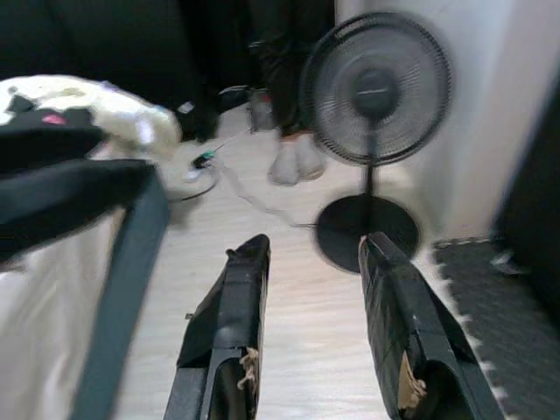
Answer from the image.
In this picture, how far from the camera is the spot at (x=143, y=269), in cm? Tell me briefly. Close to 98.5 cm.
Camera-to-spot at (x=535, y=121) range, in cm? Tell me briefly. 74.6 cm from the camera.
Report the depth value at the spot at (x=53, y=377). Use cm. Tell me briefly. Roughly 59.7 cm.
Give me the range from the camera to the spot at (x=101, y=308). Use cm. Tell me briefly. Roughly 76.2 cm from the viewpoint.
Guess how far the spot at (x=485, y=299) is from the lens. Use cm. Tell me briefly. 85.7 cm.
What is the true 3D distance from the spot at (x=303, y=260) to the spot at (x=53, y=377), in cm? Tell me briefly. I get 63.6 cm.
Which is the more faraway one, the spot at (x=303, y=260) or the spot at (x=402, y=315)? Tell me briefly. The spot at (x=303, y=260) is deeper.
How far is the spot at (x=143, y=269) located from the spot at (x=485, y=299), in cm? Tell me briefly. Around 89.2 cm.
